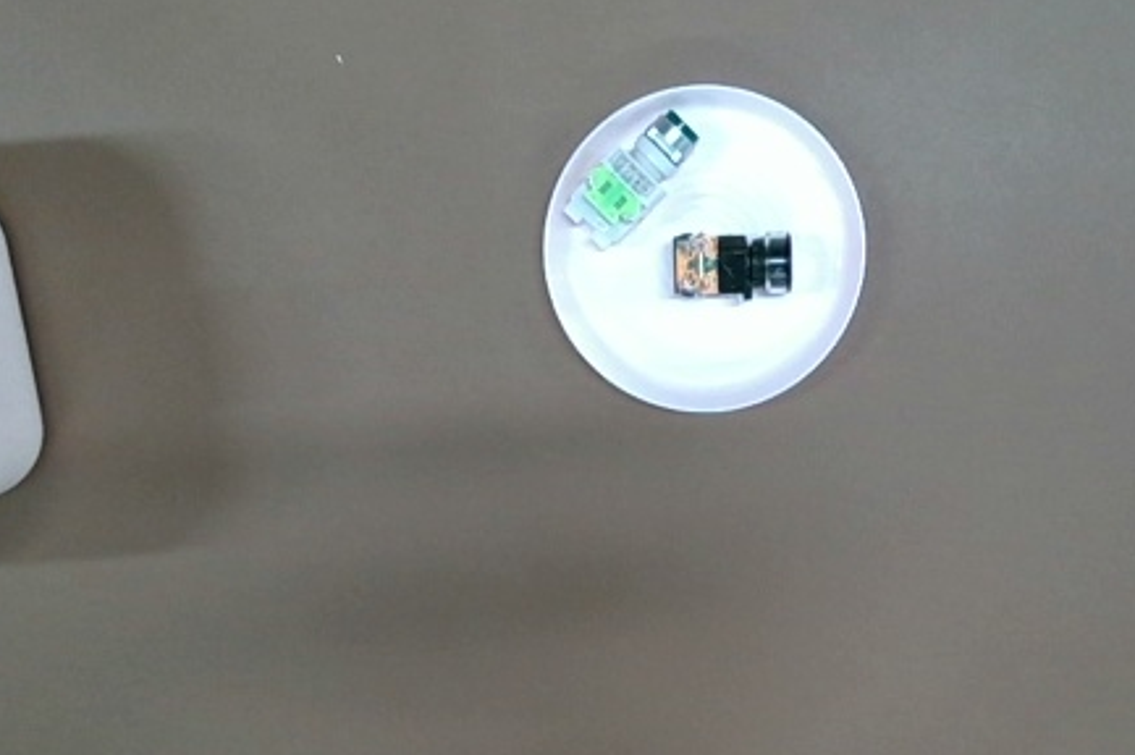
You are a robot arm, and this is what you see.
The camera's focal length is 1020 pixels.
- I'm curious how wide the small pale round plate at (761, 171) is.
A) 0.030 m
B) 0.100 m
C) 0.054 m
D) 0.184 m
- D) 0.184 m
